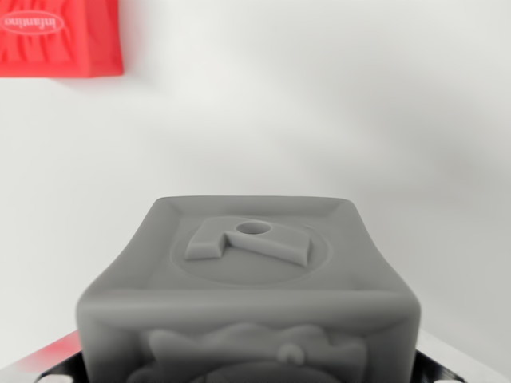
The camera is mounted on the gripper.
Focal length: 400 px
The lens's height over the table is 26 cm.
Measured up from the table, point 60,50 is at 5 cm.
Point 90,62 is 5 cm above the table.
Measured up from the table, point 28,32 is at 5 cm.
